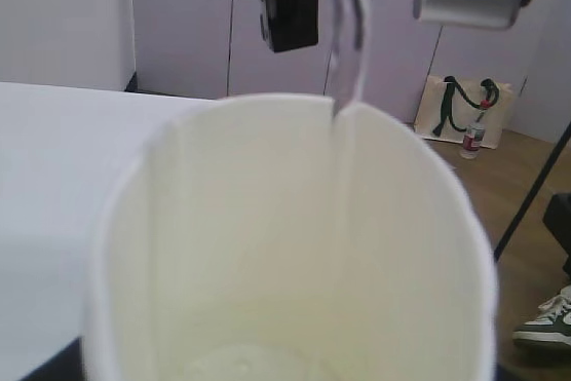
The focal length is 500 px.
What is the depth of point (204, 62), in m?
1.952
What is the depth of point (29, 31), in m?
0.981
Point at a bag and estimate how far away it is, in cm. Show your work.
Pixel: (463, 106)
Edge pixels: (420, 103), (508, 116)
Apparent size = √((508 - 420)² + (116 - 103)²) = 89 px
Actual size ≈ 37.1 cm
Depth = focal length × actual size / apparent size = 500 × 37.1 / 89 = 208.4 cm
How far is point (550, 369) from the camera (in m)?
1.165
